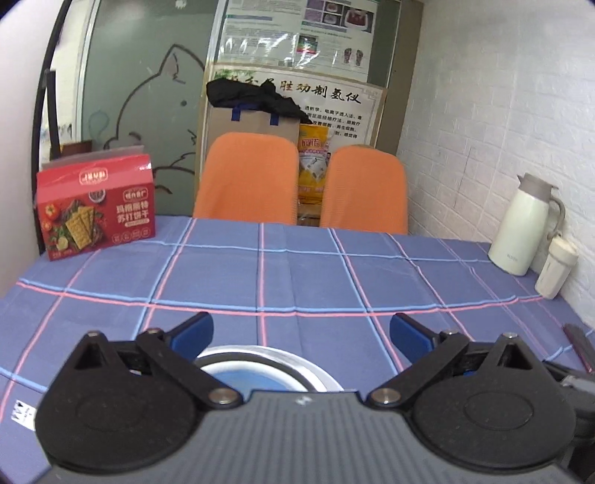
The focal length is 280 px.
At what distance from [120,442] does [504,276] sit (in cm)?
72.1

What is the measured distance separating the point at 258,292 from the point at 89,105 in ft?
5.332

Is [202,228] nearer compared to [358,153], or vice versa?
[202,228]

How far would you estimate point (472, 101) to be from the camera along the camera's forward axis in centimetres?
80.7

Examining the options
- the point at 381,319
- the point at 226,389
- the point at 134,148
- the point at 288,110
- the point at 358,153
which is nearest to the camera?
the point at 226,389

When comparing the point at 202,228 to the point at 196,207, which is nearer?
the point at 202,228

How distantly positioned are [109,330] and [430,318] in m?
0.437

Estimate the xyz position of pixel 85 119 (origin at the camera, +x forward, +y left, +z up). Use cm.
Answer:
(109.2, 129.1, 74.6)

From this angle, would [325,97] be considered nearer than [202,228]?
No

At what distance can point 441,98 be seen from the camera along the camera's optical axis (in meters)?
1.000

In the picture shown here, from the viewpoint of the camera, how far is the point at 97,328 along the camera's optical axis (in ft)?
0.825

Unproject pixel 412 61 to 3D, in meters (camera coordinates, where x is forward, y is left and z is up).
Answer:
(1.173, -0.572, 1.010)

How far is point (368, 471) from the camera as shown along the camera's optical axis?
0.038 m

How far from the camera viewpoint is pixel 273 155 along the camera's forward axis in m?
0.923

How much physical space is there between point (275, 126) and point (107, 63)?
1.101 metres

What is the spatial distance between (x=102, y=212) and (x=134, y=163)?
0.334 ft

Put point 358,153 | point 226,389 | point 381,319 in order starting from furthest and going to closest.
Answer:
point 358,153
point 381,319
point 226,389

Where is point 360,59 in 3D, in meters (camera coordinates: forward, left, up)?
(1.163, -0.272, 0.960)

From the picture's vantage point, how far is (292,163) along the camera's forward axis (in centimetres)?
93.1

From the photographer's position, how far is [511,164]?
26.24 inches

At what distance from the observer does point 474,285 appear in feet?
1.590

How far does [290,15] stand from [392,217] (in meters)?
1.114

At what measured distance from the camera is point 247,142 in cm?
91.1
